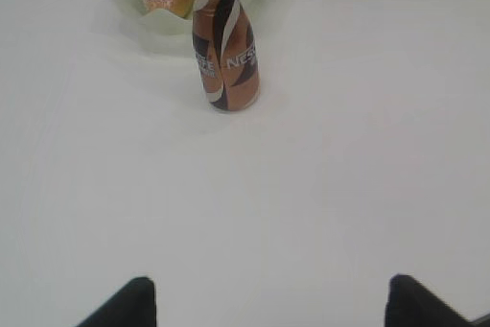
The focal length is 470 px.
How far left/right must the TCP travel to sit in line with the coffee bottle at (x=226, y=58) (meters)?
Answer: 0.036 m left
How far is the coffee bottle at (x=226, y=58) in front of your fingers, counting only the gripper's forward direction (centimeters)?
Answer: 34.1 cm
